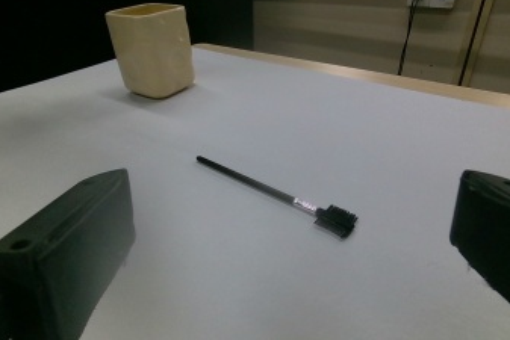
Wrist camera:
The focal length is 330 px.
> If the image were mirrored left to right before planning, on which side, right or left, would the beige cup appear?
right
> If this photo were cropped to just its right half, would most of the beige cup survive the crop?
no
